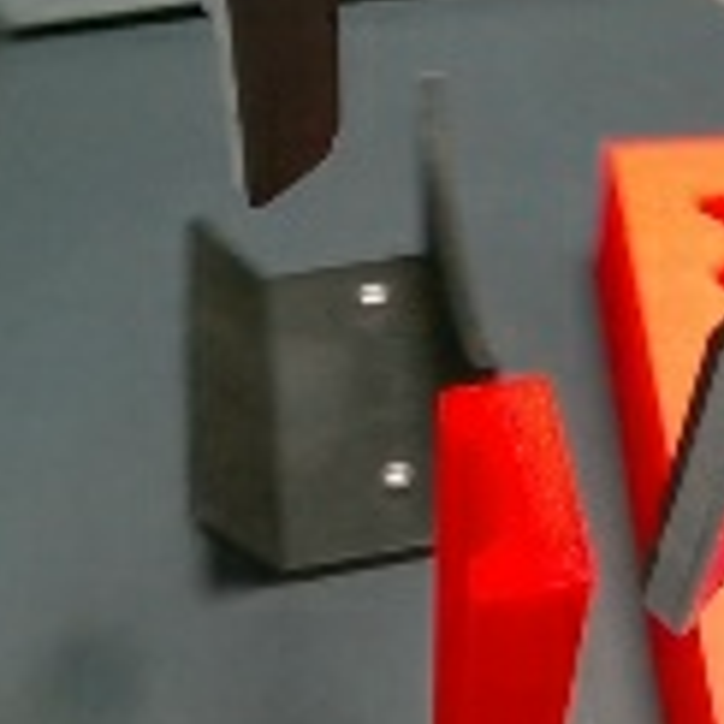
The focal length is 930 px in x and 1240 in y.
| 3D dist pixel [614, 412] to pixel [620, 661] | 0.089 m |
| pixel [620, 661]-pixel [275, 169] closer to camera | pixel [275, 169] |
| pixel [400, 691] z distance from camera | 0.320 m |
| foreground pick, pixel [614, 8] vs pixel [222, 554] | pixel [222, 554] |
